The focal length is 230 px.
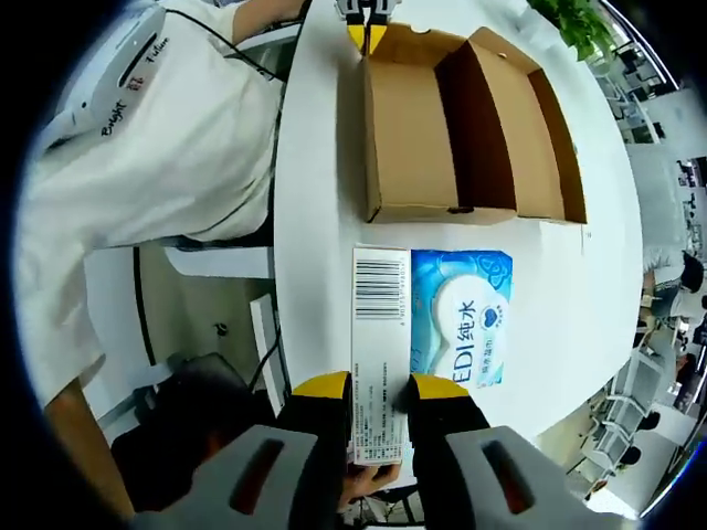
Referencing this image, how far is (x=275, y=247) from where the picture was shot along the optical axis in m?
0.266

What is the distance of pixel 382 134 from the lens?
273mm

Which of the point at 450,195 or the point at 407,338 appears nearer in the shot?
the point at 407,338

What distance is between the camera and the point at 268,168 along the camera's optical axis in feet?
1.070

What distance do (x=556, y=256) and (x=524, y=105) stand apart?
27.1 cm

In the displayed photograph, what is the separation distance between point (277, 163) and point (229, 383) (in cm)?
67.4

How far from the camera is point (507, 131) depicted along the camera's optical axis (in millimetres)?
211

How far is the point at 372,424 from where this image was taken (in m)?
0.093

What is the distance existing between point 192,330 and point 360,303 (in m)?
1.246

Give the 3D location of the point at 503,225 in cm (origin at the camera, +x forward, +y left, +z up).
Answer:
(31.0, -19.8, 6.6)

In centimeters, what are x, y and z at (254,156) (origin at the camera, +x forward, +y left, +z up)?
(29.7, 18.4, 17.6)

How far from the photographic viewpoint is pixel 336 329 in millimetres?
282

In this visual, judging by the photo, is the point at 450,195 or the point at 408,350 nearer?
the point at 408,350

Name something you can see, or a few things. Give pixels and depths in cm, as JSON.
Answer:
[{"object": "blue tissue pack", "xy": [464, 315], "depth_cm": 17.3}, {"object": "white table", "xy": [320, 265], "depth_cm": 27.5}, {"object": "white carton", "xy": [380, 331], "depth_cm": 10.3}]

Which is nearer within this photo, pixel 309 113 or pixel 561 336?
pixel 309 113

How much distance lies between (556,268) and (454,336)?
1.057 ft

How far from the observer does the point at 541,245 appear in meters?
0.324

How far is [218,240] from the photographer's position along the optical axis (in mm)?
359
